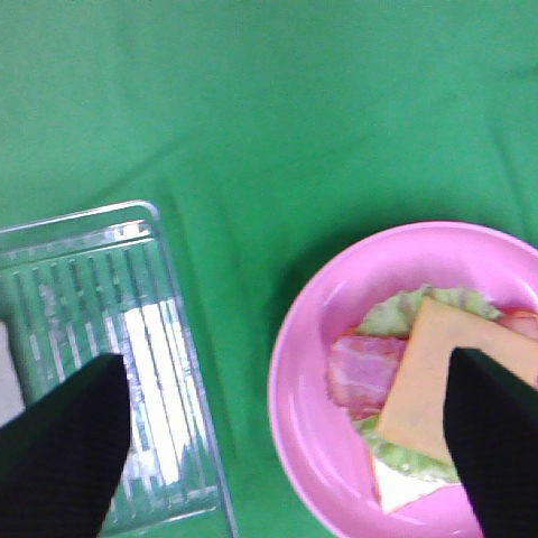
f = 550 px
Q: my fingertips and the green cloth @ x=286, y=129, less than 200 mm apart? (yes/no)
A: No.
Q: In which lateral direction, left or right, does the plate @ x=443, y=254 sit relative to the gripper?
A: Right.
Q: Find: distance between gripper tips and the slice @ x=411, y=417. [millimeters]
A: 231 mm.
